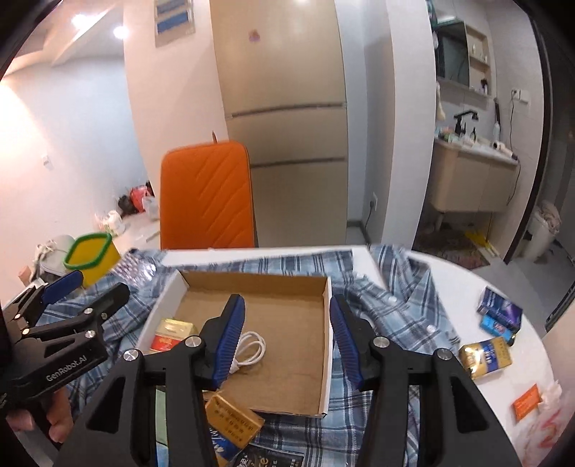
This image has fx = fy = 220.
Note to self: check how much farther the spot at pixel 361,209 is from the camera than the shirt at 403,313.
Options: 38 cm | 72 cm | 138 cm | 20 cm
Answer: 138 cm
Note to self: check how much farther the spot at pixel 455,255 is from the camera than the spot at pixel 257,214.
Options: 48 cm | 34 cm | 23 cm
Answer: 23 cm
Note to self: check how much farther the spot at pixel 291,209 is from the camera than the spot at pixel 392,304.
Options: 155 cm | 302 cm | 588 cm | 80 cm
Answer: 80 cm
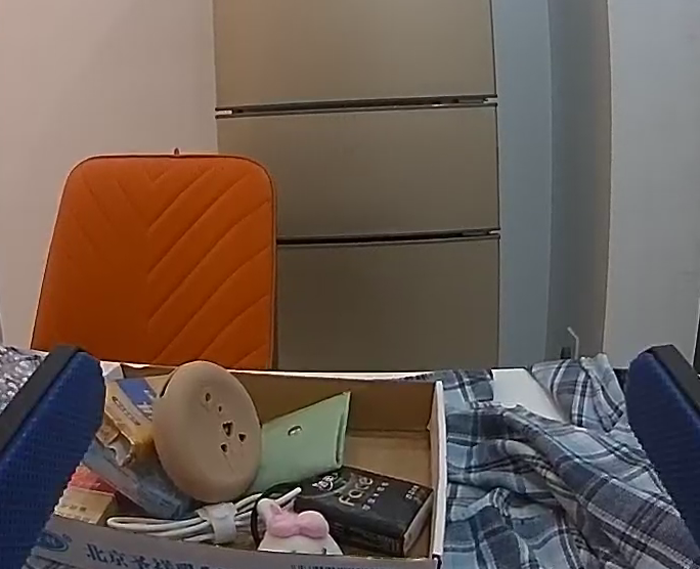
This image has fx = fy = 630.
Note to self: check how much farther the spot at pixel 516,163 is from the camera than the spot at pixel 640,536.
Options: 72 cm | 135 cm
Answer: 135 cm
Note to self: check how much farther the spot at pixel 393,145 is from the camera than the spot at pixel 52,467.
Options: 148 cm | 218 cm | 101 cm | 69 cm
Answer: 101 cm
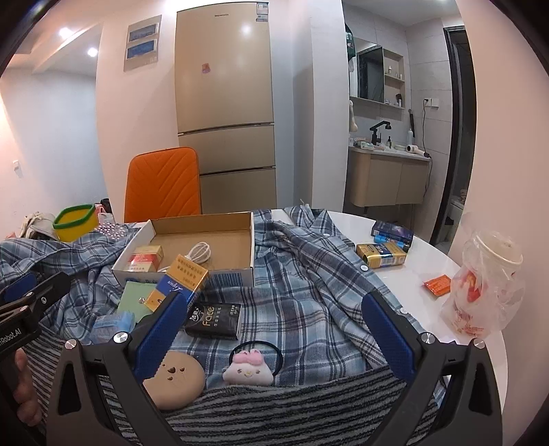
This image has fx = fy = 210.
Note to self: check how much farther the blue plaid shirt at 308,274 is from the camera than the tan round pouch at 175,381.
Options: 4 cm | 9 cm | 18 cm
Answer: 18 cm
